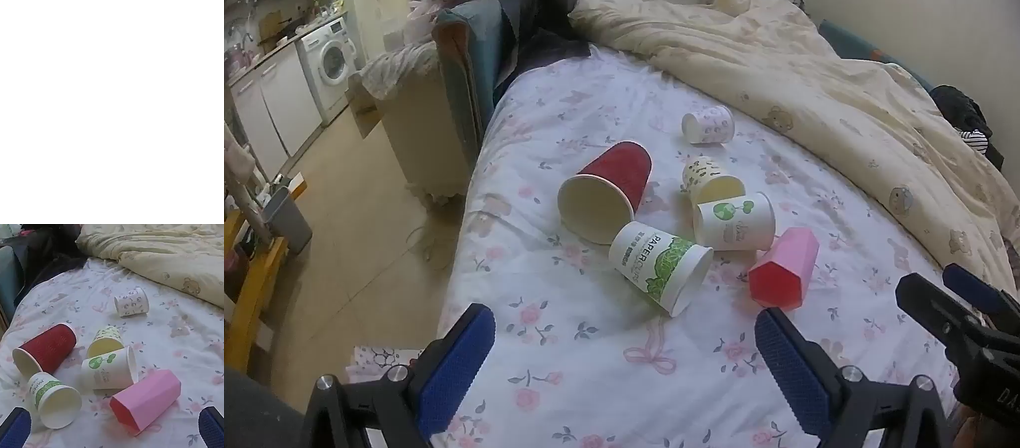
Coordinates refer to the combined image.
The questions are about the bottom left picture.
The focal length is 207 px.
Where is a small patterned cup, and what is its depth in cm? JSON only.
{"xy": [131, 302], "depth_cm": 47.7}
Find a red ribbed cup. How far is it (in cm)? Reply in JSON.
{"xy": [46, 352], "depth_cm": 35.7}
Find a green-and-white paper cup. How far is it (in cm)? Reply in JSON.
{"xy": [55, 400], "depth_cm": 28.2}
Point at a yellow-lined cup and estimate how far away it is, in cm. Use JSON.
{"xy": [106, 341], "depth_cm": 34.5}
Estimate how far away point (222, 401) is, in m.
0.29
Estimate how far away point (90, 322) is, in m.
0.50
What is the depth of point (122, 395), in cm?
26.9
